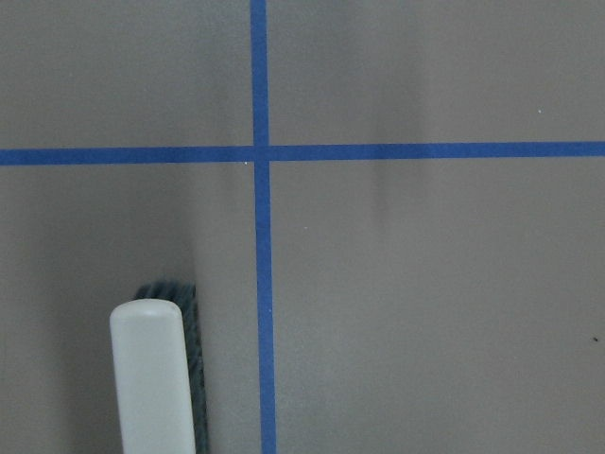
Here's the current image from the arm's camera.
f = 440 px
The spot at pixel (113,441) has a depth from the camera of 29 cm.
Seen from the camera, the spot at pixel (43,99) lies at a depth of 27 cm.
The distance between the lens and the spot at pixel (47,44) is 27 cm.
